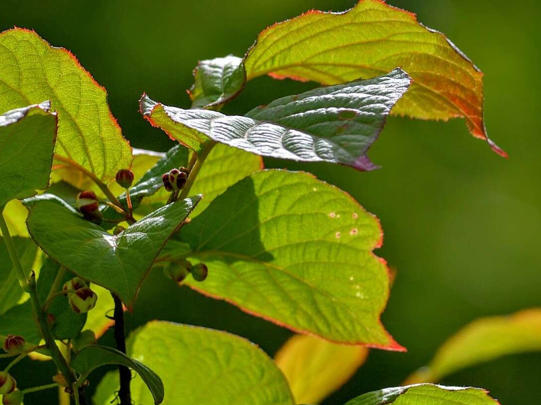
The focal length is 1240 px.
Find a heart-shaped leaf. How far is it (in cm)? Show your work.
Position in the image: (294, 121)
Edge pixels: (153, 124), (387, 114)
Apparent size = sqrt((387 - 153)^2 + (124 - 114)^2) = 234 px
Physical size: about 8.0 cm
Depth = focal length * physical size / apparent size = 1240 * 8.0 / 234 = 42.4 cm
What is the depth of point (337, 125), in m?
0.42
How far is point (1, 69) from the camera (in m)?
0.48
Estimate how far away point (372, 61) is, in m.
0.51
